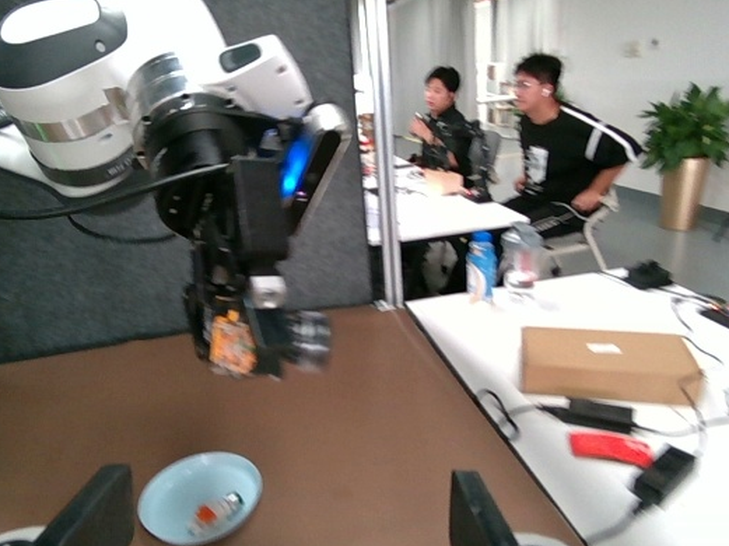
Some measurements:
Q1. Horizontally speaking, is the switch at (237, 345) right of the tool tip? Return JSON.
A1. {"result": false}

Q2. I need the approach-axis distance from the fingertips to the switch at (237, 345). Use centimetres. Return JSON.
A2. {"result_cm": 20.9}

